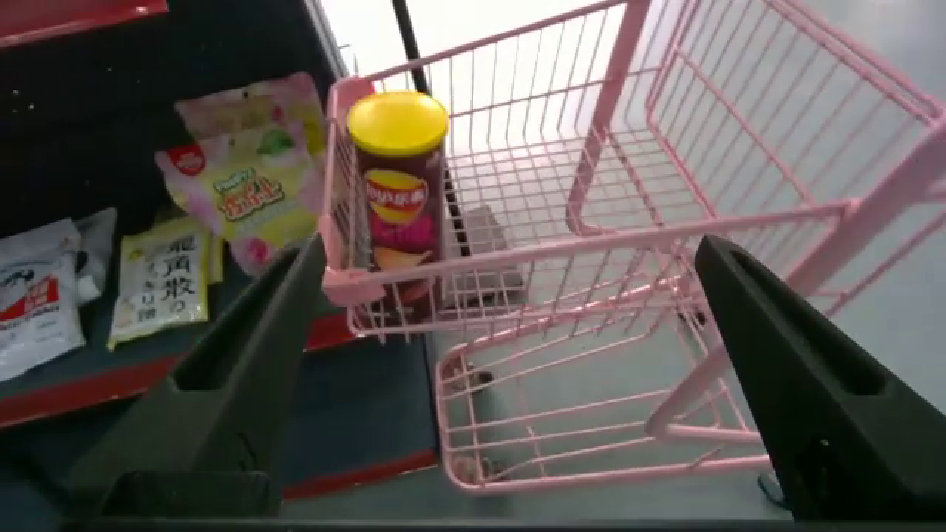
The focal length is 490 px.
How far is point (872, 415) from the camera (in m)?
0.07
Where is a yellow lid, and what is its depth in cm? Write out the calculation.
Location: (399, 120)
Edge pixels: (348, 124), (448, 124)
Size in pixels = 448 - 348 = 100 px
True size ≈ 6.6 cm
Depth = focal length * true size / size in pixels = 490 * 6.6 / 100 = 32.3 cm
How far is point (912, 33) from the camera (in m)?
1.77
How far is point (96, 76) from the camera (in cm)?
61.8
